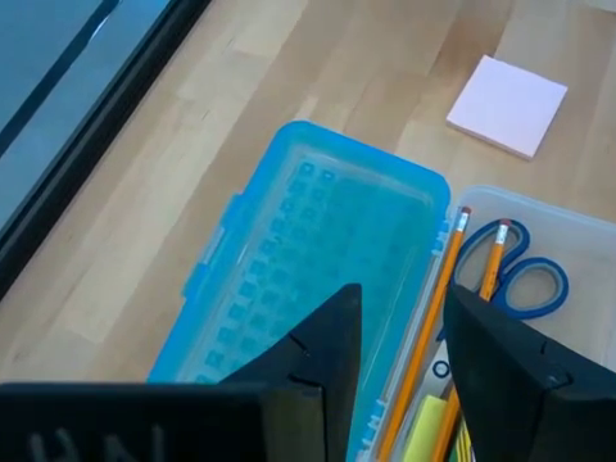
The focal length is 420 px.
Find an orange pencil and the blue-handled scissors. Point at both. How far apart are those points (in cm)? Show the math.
Orange pencil: pixel (410, 380), depth ≈ 27.0 cm
Blue-handled scissors: pixel (515, 267), depth ≈ 29.2 cm
Gap across the image ≈ 10.5 cm
Depth gap = 29.2 - 27.0 = 2.2 cm
Straight-line distance = √(gap across the image² + depth gap²) = √(10.5² + 2.2²) = 10.7 cm
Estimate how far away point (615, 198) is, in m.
0.315
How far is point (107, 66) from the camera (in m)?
1.383
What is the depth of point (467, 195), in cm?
29.5
